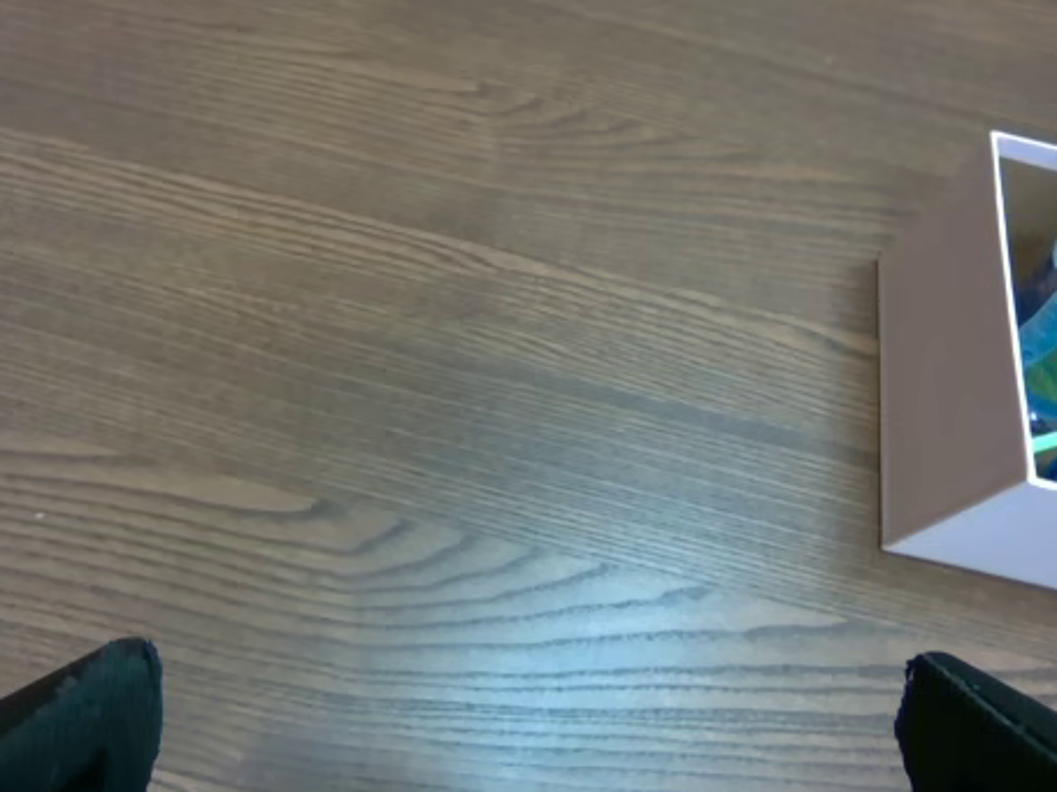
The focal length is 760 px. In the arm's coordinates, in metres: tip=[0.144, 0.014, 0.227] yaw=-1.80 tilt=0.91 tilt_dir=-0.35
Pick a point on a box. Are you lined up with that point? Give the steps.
Box: pixel (976, 514)
Going straight down, the gripper lands at: (445, 741)
Offset right in the picture: about 0.210 m
Offset up in the picture: about 0.086 m
Picture right, in the arm's axes = (cos(yaw), sin(yaw)) = (cos(-1.80), sin(-1.80)) = (-0.227, -0.974)
Picture up, in the arm's axes = (-sin(yaw), cos(yaw)) = (0.974, -0.227)
Move = offset right * picture right + offset up * picture up = 0.210 * (-0.227, -0.974) + 0.086 * (0.974, -0.227) = (0.036, -0.224) m
Target = tip + move = (0.144, 0.014) + (0.036, -0.224) = (0.180, -0.210) m
Length of the move = sqrt(0.036^2 + (-0.224)^2) = 0.227 m
Lined up (within 0.02 m)? 0.227 >= 0.02, so no
